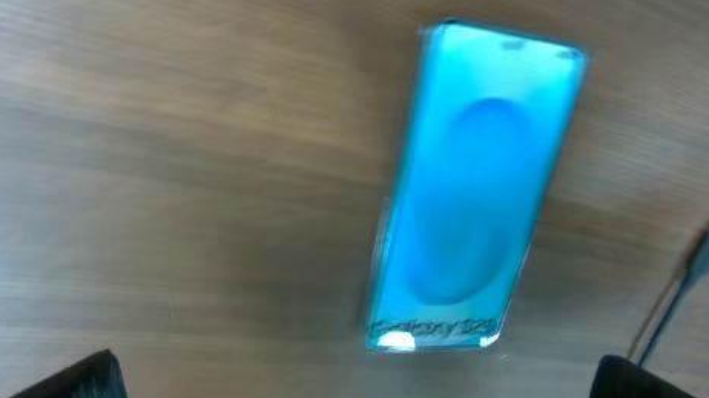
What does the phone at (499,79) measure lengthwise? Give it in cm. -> 14.4cm.
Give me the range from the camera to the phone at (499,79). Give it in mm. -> 191mm.
